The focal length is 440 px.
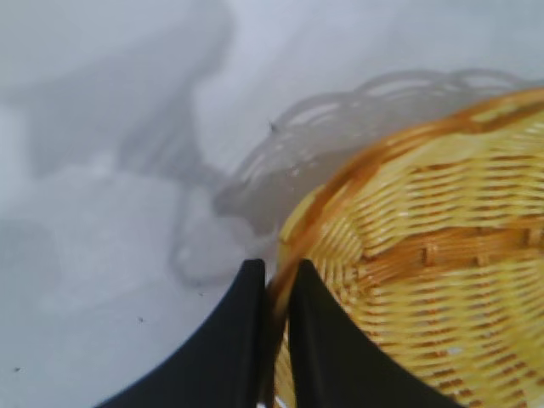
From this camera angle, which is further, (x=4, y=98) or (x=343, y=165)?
(x=343, y=165)

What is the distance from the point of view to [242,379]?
0.068 m

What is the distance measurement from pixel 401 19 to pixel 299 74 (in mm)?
39

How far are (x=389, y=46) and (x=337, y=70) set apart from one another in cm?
2.0

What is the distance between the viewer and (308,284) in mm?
104

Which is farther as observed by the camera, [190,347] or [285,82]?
[285,82]

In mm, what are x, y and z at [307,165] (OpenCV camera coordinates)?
(11, -10, 157)

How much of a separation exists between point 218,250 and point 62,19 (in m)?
0.088

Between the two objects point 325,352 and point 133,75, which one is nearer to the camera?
point 325,352

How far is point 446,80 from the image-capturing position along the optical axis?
0.158 metres

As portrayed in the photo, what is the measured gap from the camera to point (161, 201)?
151 mm

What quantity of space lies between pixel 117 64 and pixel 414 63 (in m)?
0.099

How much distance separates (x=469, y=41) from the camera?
0.510ft

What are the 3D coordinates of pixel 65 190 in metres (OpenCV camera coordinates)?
(-0.069, -0.001, 0.144)

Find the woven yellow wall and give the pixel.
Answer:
(442, 281)

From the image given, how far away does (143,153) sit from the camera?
0.145 metres

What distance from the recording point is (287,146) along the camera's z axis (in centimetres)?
15.4

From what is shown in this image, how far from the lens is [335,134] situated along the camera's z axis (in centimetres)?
15.5
